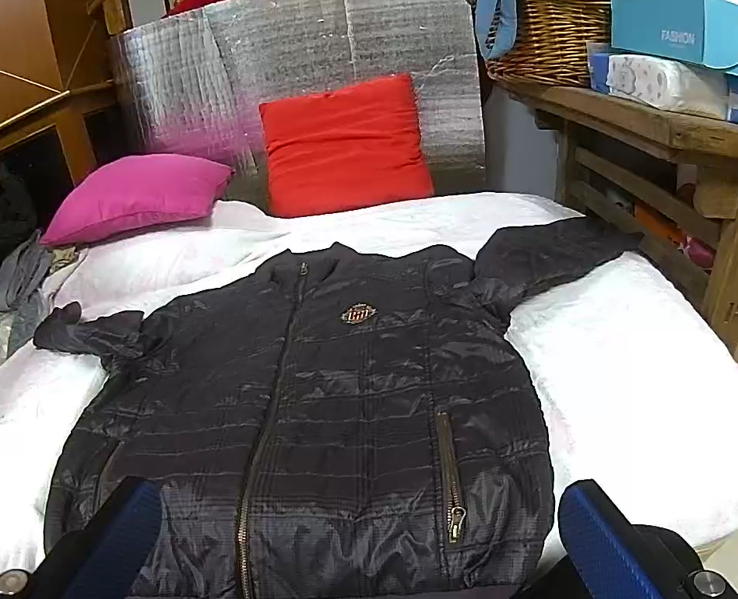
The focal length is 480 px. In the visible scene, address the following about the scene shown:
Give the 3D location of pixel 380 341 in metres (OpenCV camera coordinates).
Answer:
(0.013, 0.049, 0.564)

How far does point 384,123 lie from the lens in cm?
117.1

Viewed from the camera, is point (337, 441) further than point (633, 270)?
No

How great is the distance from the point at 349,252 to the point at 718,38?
680 mm

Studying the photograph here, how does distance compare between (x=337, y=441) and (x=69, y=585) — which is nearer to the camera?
(x=69, y=585)

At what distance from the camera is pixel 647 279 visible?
2.147 feet

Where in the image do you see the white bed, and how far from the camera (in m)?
[643, 381], 0.470 m

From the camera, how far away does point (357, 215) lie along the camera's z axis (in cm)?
102.3

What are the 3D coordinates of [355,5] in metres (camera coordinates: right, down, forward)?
(-0.031, -0.791, 1.111)

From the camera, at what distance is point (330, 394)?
19.43 inches

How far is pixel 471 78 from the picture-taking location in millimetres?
1193

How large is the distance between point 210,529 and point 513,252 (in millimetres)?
508

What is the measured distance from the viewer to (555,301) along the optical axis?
0.62 metres

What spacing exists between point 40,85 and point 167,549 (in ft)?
4.01

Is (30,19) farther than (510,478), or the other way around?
(30,19)

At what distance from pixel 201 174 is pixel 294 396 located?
28.55 inches

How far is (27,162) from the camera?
1.04 metres

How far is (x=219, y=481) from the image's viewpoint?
1.267 feet
